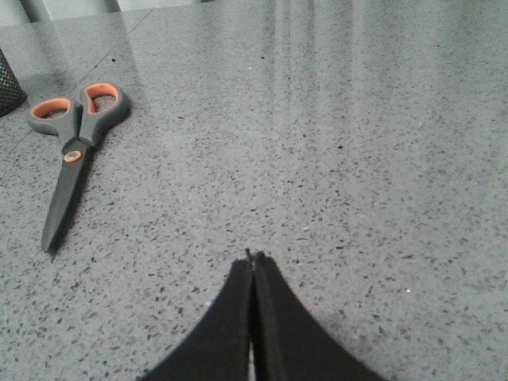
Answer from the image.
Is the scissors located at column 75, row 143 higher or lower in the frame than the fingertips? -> In the frame, the scissors located at column 75, row 143 appears higher than the fingertips.
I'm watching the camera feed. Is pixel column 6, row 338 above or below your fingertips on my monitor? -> In the photo, pixel column 6, row 338 is below the fingertips.
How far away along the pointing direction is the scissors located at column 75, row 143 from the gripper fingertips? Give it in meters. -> I'd say 0.167 m.
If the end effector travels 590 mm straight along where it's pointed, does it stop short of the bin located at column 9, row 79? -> Nope.
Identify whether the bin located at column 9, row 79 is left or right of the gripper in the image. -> My answer: left.
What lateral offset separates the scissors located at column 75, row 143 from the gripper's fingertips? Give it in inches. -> Just about 4.9 in to the left.
